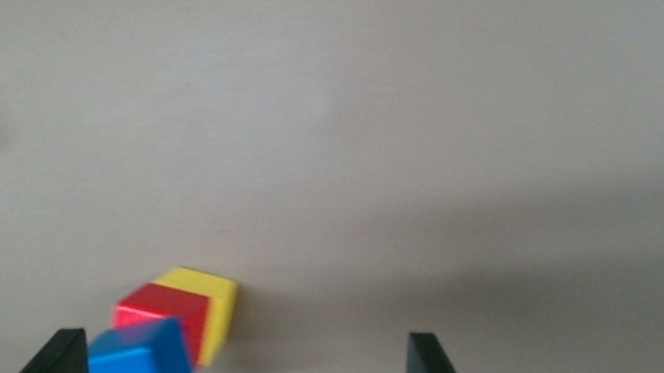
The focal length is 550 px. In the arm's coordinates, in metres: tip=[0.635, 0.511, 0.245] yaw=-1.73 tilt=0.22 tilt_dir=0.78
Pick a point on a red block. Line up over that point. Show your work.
Red block: pixel (152, 301)
Where the gripper would land: (330, 232)
Error right in the image ≈ -0.105 m
Error up in the image ≈ -0.033 m
Image right, in the arm's axes = (cos(yaw), sin(yaw)) = (cos(-1.73), sin(-1.73)) = (-0.159, -0.987)
Image up, in the arm's axes = (-sin(yaw), cos(yaw)) = (0.987, -0.159)
Move = error right * image right + error up * image up = -0.105 * (-0.159, -0.987) + (-0.033) * (0.987, -0.159) = (-0.016, 0.109) m
New position = tip + move = (0.635, 0.511) + (-0.016, 0.109) = (0.619, 0.620) m
Distance to move = sqrt((-0.016)^2 + 0.109^2) = 0.110 m
Lined up already (within 0.02 m)? 0.110 >= 0.02, so no
